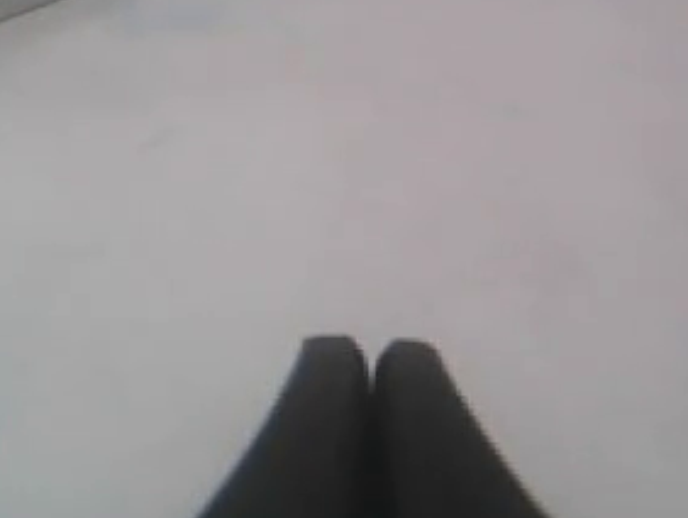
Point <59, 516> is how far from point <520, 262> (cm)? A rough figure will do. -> About 15 centimetres
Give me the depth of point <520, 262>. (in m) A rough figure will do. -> About 0.36 metres
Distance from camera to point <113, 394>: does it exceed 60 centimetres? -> No
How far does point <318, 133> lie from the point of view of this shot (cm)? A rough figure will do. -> About 41 centimetres
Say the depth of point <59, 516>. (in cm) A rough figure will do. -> About 30 centimetres
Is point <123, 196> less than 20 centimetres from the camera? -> No
